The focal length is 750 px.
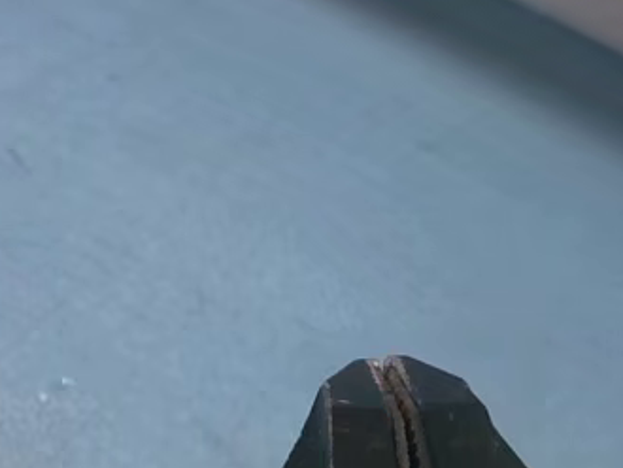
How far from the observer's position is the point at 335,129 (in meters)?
0.355

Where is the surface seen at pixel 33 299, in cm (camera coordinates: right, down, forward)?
(-8.8, 2.1, 23.4)

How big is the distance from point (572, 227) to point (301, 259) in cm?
14.1

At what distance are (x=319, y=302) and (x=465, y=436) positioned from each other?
0.192 metres

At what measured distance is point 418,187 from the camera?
338mm

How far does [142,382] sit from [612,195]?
0.260 meters

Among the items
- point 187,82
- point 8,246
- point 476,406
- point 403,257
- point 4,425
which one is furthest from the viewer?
point 187,82

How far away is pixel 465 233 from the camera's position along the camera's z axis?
12.71 inches

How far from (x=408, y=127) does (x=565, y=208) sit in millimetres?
84

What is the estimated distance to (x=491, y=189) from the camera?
1.159 ft

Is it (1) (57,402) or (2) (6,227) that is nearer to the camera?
(1) (57,402)

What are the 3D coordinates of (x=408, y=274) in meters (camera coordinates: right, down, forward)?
(0.038, 0.016, 0.292)

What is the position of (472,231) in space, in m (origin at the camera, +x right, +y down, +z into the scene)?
(0.069, -0.001, 0.325)

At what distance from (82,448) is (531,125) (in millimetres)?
296

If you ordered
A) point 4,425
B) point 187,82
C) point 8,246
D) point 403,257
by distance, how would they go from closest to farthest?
point 4,425
point 8,246
point 403,257
point 187,82

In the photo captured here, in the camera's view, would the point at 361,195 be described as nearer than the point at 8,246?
No

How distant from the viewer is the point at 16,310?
22.9 centimetres

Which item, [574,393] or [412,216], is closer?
[574,393]

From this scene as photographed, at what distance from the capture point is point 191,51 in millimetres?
371

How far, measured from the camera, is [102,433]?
206 mm

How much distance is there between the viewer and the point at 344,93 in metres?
0.381

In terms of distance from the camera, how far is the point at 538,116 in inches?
16.33

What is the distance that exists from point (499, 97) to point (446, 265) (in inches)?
5.95
